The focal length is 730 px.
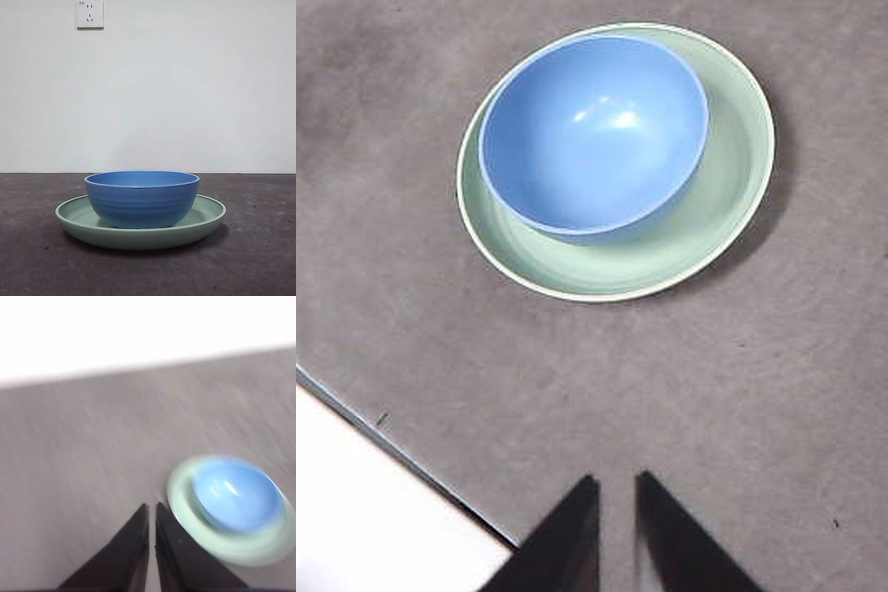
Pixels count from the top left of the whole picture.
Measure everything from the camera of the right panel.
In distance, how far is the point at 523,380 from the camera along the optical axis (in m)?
0.43

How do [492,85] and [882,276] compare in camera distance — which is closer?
[882,276]

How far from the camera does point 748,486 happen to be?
1.256ft

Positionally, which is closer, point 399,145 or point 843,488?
point 843,488

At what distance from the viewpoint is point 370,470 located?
433 millimetres

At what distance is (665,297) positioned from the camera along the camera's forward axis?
436 mm

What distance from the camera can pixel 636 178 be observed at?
458 mm

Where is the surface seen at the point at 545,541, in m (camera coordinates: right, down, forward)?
(-0.006, 0.032, 0.096)

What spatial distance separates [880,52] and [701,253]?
0.584 ft

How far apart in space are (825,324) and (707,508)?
0.12 metres

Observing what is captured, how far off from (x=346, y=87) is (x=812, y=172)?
343mm

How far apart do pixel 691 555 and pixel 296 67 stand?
1.891ft

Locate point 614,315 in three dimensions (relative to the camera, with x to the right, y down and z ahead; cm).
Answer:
(1.4, 1.2, 43.8)

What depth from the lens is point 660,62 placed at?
437mm

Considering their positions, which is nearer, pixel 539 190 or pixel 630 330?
pixel 630 330

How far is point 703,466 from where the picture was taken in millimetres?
392

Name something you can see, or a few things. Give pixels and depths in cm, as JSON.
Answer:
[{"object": "bowl", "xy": [592, 133], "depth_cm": 47.6}, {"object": "plate", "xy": [727, 178], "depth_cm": 44.9}]

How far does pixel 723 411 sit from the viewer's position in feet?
1.31
